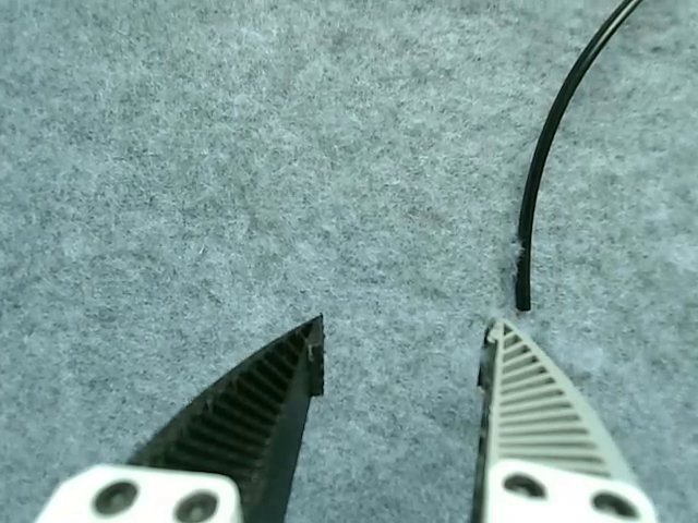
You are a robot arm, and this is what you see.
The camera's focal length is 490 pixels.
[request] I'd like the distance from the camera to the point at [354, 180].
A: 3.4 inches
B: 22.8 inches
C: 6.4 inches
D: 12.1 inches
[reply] C
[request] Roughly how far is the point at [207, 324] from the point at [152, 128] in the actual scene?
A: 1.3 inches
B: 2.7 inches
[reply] B
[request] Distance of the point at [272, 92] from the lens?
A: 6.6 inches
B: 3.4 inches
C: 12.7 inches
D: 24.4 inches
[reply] A
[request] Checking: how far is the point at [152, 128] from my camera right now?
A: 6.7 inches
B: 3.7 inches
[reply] A
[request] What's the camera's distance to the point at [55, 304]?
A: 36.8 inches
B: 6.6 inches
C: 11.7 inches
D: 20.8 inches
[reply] B
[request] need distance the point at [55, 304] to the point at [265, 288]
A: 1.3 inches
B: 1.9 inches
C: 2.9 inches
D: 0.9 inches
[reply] C
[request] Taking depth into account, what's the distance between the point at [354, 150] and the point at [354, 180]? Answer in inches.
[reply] 0.4 inches
